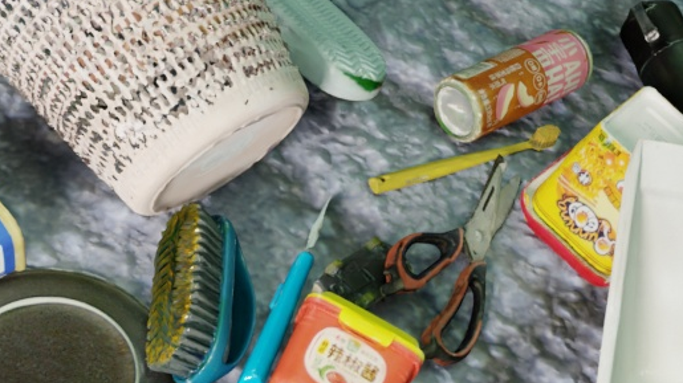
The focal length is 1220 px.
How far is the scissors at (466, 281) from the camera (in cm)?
93.7
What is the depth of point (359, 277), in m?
0.880
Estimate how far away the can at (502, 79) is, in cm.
104.0
